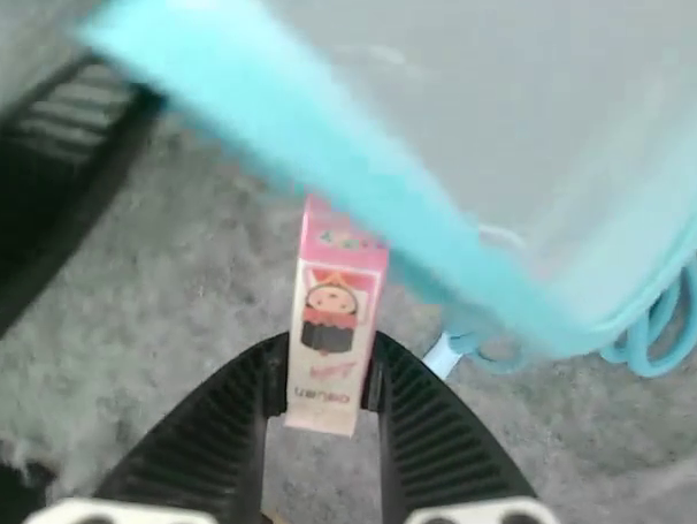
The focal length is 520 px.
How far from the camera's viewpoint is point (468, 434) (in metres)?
0.10

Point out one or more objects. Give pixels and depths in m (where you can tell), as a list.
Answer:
- pink eraser [332,303]: 0.111 m
- teal zipper band [328,187]

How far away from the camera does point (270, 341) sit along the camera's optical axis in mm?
125

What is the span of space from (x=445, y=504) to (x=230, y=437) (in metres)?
0.04

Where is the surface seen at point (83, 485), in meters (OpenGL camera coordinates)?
(-0.116, -0.097, -0.229)

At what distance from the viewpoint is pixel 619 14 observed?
14.8cm

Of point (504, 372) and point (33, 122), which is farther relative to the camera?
point (504, 372)

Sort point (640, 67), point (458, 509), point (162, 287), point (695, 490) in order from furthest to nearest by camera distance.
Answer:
point (695, 490) > point (162, 287) > point (640, 67) > point (458, 509)

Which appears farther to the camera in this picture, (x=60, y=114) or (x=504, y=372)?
(x=504, y=372)

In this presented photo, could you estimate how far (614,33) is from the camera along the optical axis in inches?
5.90

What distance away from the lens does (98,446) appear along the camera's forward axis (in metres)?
0.22

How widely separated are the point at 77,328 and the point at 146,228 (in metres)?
0.05

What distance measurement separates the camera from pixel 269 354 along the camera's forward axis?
0.393ft

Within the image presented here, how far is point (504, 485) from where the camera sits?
3.34 inches

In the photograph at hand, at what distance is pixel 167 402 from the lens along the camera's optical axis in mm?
210

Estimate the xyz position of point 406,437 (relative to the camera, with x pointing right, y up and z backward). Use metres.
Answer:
(0.011, -0.033, -0.096)

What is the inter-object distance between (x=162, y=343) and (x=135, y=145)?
11.3 cm

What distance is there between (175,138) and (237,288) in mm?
55
